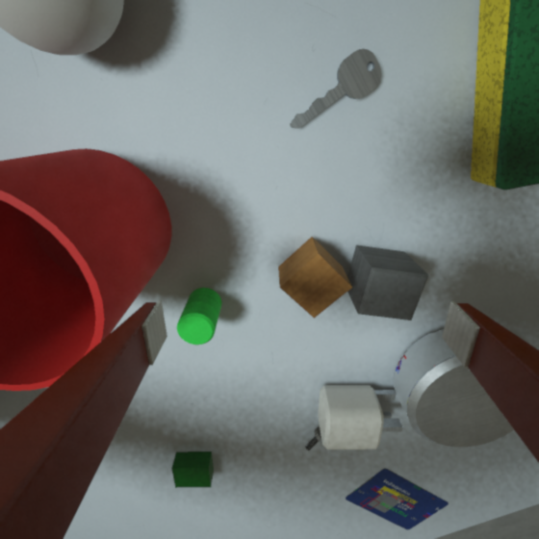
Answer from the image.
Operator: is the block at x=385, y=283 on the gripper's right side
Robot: Yes
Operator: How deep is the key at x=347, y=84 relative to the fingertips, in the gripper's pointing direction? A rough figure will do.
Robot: Approximately 9 cm
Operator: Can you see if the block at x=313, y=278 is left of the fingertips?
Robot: No
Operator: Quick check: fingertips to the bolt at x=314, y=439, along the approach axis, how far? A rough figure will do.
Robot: Approximately 9 cm
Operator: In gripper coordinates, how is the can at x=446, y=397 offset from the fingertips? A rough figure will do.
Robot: Right: 10 cm, down: 10 cm, forward: 6 cm
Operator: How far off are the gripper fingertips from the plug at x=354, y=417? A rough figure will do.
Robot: Approximately 14 cm
